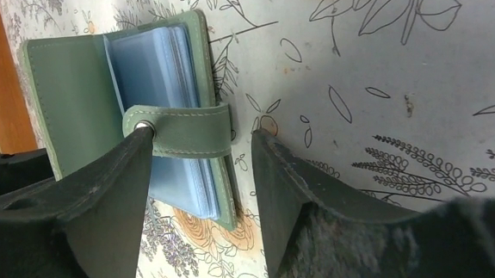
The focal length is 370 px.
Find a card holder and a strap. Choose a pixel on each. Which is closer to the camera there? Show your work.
Card holder: pixel (85, 123), depth ≈ 18.1 cm
Strap: pixel (191, 129), depth ≈ 15.3 cm
Depths: 15.3 < 18.1
Closer: strap
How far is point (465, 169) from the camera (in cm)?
9.3
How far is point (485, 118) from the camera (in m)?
0.087
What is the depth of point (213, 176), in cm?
17.7
